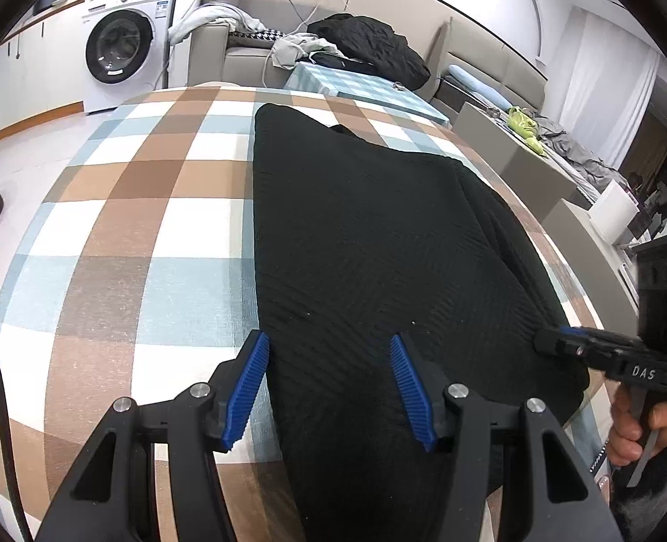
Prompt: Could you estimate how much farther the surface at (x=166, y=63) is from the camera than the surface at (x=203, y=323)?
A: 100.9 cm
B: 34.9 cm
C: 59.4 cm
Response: A

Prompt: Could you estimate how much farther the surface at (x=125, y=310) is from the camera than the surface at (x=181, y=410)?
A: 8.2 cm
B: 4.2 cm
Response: A

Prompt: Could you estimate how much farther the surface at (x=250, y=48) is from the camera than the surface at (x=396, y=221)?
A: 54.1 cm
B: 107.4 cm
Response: B

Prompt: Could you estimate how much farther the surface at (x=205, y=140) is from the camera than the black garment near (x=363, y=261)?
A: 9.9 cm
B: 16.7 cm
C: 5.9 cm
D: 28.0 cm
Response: A

